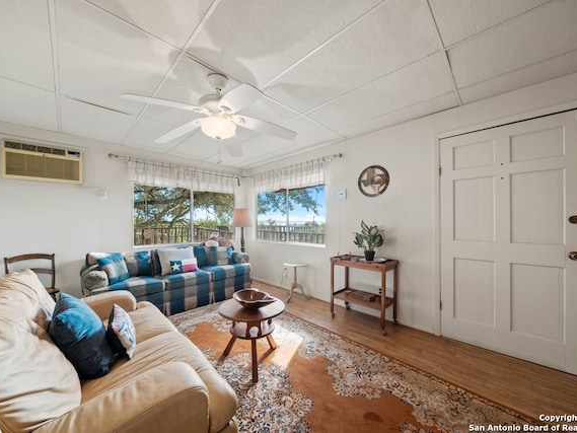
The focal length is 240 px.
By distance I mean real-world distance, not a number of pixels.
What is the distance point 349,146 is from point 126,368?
322 centimetres

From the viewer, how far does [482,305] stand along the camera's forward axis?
7.60ft

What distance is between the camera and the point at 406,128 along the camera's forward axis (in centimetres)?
277

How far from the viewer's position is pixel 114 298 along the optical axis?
6.56 ft

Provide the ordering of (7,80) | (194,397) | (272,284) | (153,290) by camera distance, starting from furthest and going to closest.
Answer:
(272,284)
(153,290)
(7,80)
(194,397)

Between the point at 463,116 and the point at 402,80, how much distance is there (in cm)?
94

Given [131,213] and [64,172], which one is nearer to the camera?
[64,172]

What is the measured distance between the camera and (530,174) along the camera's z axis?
210 cm

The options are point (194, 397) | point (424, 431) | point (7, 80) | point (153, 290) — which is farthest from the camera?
point (153, 290)

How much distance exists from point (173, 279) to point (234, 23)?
2850 millimetres

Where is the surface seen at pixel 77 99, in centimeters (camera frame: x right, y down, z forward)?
(-200, -110, 216)

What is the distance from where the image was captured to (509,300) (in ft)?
7.16

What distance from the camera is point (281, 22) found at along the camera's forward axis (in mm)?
1364

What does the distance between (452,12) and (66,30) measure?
2.24 meters

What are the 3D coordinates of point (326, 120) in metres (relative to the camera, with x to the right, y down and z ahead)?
(0.42, -1.10, 2.70)

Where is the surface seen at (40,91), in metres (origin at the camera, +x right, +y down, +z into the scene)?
(-2.20, -1.10, 2.01)

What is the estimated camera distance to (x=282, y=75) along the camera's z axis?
1.83 meters

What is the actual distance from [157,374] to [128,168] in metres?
3.39

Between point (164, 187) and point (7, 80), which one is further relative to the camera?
point (164, 187)

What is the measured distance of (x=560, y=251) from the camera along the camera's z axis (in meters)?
1.98

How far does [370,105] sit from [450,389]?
2448 millimetres

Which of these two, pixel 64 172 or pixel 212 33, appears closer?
pixel 212 33

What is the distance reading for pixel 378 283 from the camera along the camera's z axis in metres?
3.00
